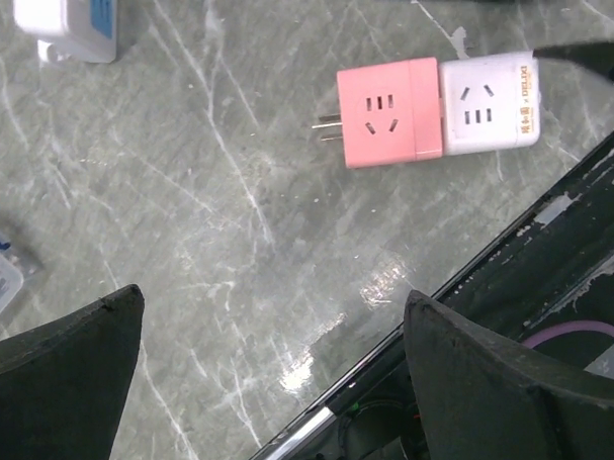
[request] To push the white socket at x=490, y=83 toward the plug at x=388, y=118, should I put my hand on the left or right side of the white socket, as seen from the camera? Answer in JSON.
[reply] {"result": "right"}
[request] Which way does the white socket travel if it's shoved inward, toward the photo's middle, left or right? Answer in JSON.
[reply] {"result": "left"}
